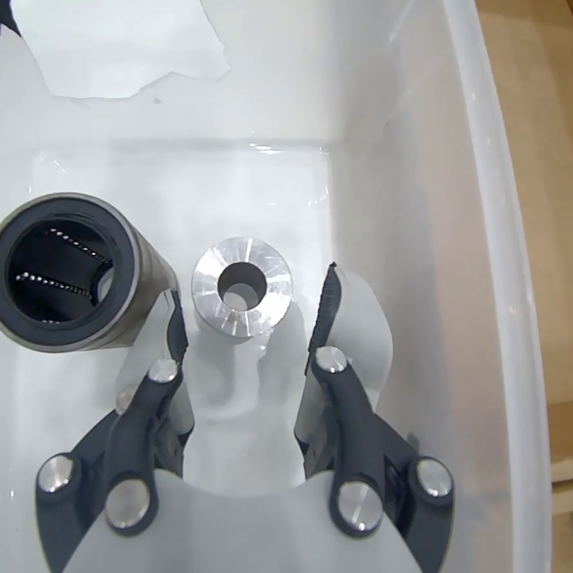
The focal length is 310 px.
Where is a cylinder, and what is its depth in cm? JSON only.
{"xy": [71, 276], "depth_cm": 12.6}
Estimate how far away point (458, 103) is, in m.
0.084
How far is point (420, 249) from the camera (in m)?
0.105
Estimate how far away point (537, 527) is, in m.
0.065
